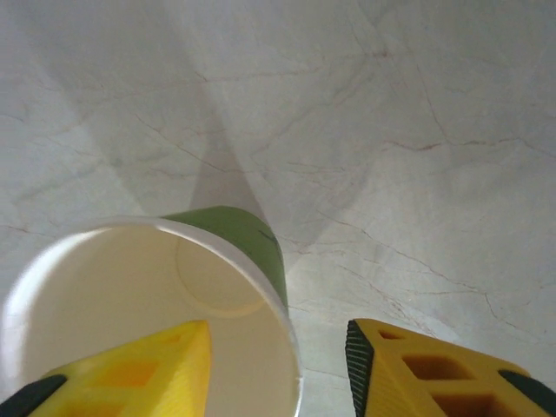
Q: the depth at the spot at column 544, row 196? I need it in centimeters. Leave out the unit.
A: 18.0
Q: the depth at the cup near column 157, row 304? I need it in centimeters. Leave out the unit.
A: 17.2
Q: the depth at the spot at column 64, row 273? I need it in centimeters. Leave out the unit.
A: 10.5
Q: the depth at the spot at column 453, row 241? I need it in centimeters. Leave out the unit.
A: 18.8
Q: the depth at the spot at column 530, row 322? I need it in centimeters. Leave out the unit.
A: 19.2
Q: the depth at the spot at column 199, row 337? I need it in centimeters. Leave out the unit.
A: 8.1
